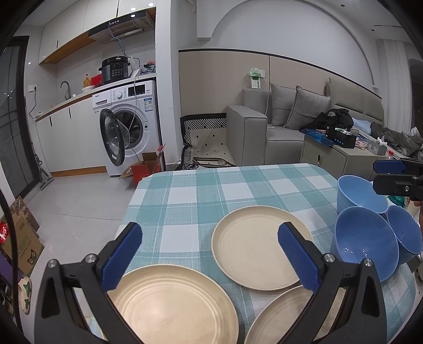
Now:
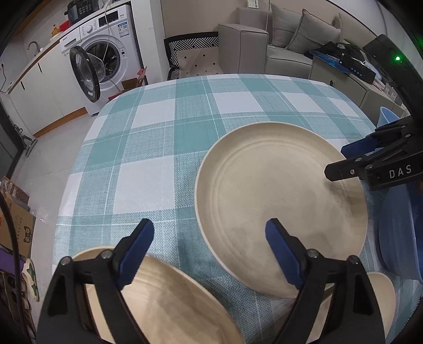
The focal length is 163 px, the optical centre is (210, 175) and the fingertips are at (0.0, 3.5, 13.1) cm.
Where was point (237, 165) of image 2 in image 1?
[234, 230]
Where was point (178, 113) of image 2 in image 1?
[199, 197]
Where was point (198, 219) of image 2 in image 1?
[214, 256]
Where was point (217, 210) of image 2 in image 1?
[224, 252]
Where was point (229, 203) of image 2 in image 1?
[229, 249]
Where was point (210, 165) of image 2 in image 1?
[219, 230]
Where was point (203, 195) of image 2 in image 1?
[215, 244]
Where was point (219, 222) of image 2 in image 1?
[223, 257]
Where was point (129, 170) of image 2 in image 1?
[169, 229]
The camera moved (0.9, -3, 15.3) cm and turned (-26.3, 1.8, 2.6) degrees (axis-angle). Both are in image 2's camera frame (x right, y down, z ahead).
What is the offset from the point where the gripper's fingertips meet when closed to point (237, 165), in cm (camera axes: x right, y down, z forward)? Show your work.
Same point in image 1: (234, 230)
Lens distortion: too large to triangulate
Depth ≈ 18.0 cm
Right of the camera = (x - centre x) · depth / focal length = (237 - 210) · 18.0 / 163 = 3.0 cm
Down from the camera = (y - centre y) · depth / focal length = (165 - 175) · 18.0 / 163 = -1.1 cm
Offset = (right, down, depth) - fingertips = (3.0, -1.1, 18.0) - (0.0, 3.5, 13.1) = (3.0, -4.6, 4.9) cm
Between the fingers? no
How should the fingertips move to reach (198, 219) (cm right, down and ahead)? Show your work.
Same point in image 1: (214, 256)
Lens distortion: too large to triangulate
Depth ≈ 12.6 cm
Right of the camera = (x - centre x) · depth / focal length = (198 - 210) · 12.6 / 163 = -0.9 cm
Down from the camera = (y - centre y) · depth / focal length = (219 - 175) · 12.6 / 163 = 3.4 cm
Offset = (right, down, depth) - fingertips = (-0.9, 3.4, 12.6) - (0.0, 3.5, 13.1) = (-0.9, -0.1, -0.5) cm
Between the fingers? yes
